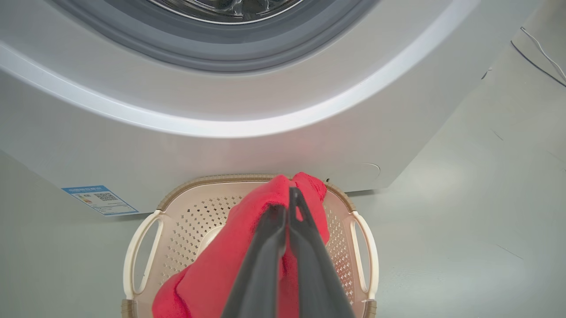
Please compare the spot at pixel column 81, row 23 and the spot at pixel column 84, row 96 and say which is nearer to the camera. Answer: spot at pixel column 81, row 23
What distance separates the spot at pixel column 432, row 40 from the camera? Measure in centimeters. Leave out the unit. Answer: 20.1
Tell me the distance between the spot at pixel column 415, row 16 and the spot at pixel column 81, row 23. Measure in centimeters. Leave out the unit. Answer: 28.5
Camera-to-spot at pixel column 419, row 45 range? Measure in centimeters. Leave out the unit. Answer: 20.5
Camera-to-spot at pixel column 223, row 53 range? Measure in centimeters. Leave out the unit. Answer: 20.8
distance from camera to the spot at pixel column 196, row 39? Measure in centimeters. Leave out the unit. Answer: 19.3
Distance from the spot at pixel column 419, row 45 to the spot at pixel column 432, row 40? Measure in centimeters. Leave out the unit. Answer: 1.1
